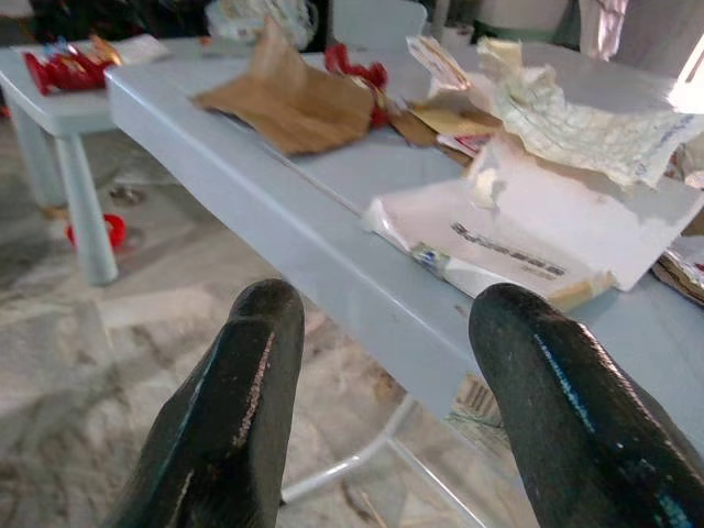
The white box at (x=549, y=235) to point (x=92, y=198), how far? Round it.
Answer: 1.09 meters
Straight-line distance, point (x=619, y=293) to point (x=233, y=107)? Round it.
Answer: 0.27 meters
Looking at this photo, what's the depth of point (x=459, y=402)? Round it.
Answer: 0.18 meters
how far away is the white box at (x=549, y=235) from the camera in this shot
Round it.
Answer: 0.24 meters
